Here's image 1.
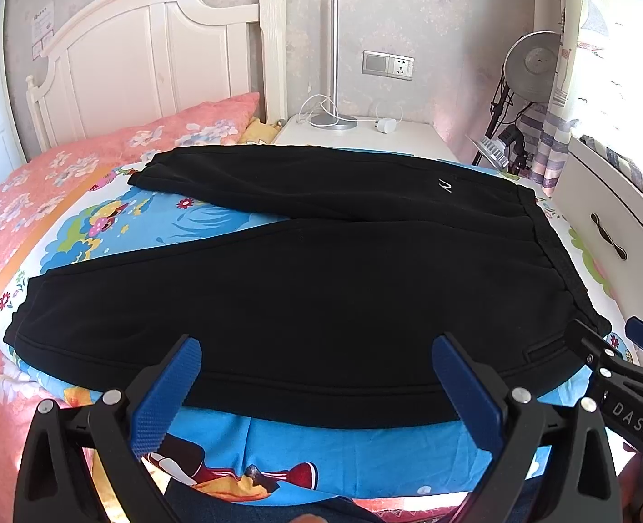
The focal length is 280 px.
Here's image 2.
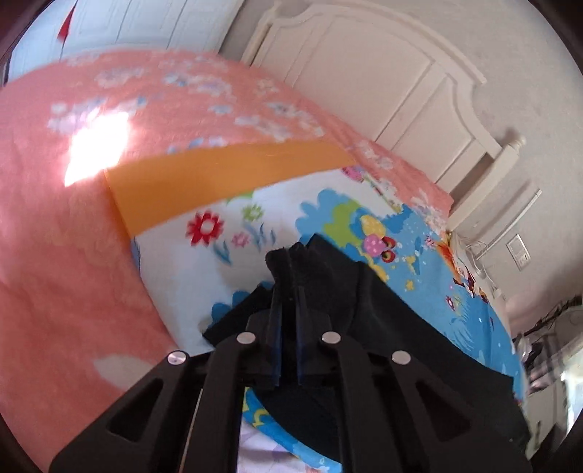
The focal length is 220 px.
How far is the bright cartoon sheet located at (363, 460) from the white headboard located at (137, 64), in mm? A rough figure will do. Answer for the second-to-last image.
1318mm

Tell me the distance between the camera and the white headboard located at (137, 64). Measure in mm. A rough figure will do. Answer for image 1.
719mm

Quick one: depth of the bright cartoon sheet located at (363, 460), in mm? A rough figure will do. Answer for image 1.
179mm

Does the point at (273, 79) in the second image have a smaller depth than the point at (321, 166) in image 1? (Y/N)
N

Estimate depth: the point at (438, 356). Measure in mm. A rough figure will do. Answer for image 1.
105mm

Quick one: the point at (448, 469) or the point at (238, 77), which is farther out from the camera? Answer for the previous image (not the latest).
The point at (238, 77)

